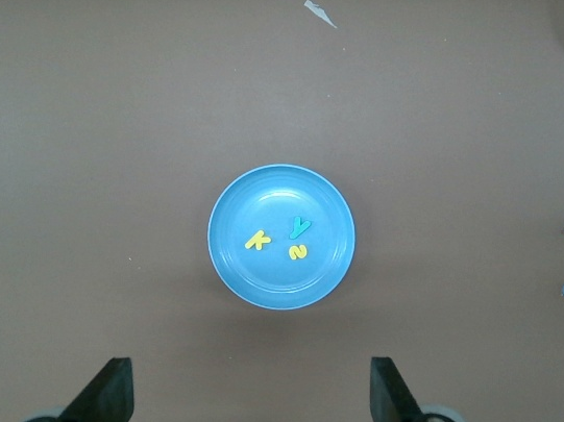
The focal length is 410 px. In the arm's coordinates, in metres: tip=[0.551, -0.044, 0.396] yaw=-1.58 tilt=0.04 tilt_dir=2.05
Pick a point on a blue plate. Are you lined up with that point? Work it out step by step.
Blue plate: pixel (280, 227)
Going straight down, the gripper lands at: (282, 227)
Offset right in the picture ≈ -0.002 m
Offset up in the picture ≈ 0.001 m
Picture right, in the arm's axes = (cos(yaw), sin(yaw)) = (cos(-1.58), sin(-1.58)) = (-0.009, -1.000)
Picture up, in the arm's axes = (-sin(yaw), cos(yaw)) = (1.000, -0.009)
Move = offset right × picture right + offset up × picture up = -0.002 × (-0.009, -1.000) + 0.001 × (1.000, -0.009) = (0.001, 0.002) m
Target = tip + move = (0.551, -0.044) + (0.001, 0.002) = (0.552, -0.042) m
Distance to move = √(0.001² + 0.002²) = 0.002 m
Lined up (within 0.02 m)? 0.002 < 0.02, so yes
